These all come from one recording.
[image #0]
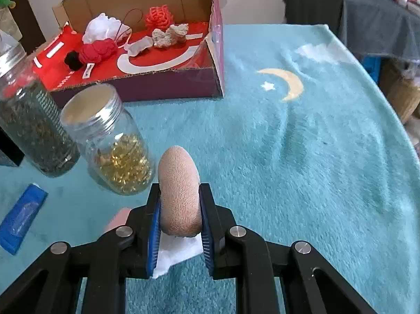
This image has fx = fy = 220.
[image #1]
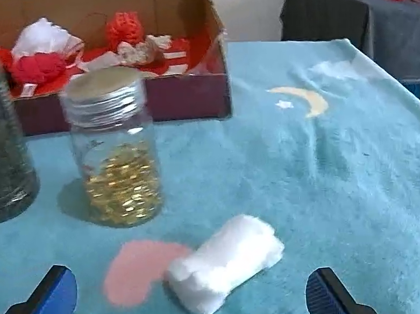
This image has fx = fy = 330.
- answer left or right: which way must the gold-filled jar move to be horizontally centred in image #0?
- Right
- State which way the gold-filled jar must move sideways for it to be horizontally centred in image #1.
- Right
